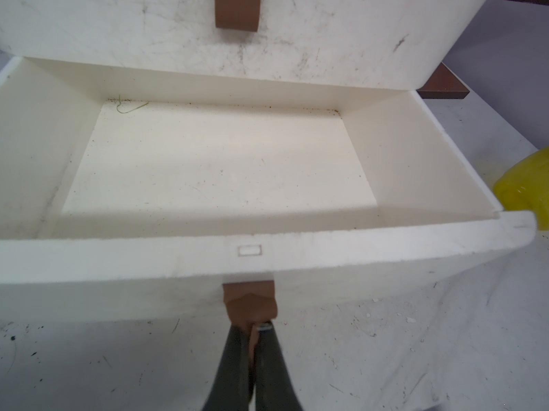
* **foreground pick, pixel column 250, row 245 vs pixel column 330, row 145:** Pixel column 250, row 245.
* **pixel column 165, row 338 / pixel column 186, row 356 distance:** 2.3 centimetres.
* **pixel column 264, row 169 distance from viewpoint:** 18.2 centimetres.
